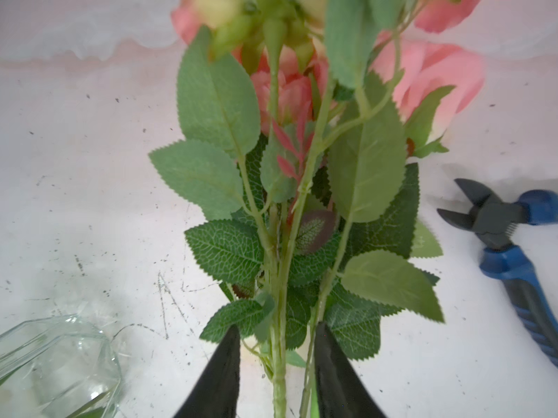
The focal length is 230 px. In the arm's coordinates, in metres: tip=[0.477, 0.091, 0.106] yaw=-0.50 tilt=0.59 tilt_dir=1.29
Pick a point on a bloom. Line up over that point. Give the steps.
Bloom: pixel (436, 66)
Spot straight below the gripper: (281, 319)
Offset right in the image ≈ 0.079 m
Offset up in the image ≈ 0.121 m
Image right, in the arm's axes = (cos(yaw), sin(yaw)) = (cos(-0.50), sin(-0.50)) = (0.878, -0.479)
Image up, in the arm's axes = (-sin(yaw), cos(yaw)) = (0.479, 0.878)
Move = offset right · image right + offset up · image up = 0.079 · (0.878, -0.479) + 0.121 · (0.479, 0.878) = (0.127, 0.068) m
Target = tip + move = (0.477, 0.091) + (0.127, 0.068) = (0.604, 0.159) m
Distance to move = √(0.127² + 0.068²) = 0.144 m
Lined up before the move (within 0.02 m)? 0.144 ≥ 0.02, so no
